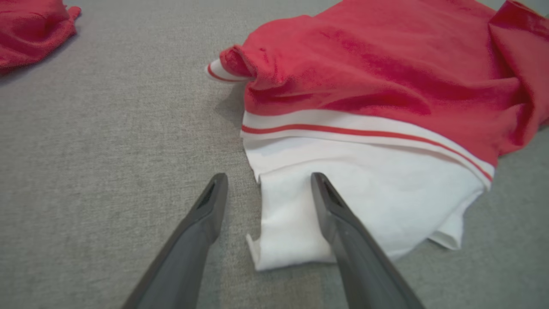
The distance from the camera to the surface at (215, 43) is 18.9 cm.
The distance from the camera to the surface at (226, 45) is 18.8 cm.
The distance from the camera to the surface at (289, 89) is 9.9 cm.
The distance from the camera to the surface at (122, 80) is 14.9 cm.
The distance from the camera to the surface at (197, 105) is 14.1 cm.
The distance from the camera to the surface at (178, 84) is 15.1 cm.
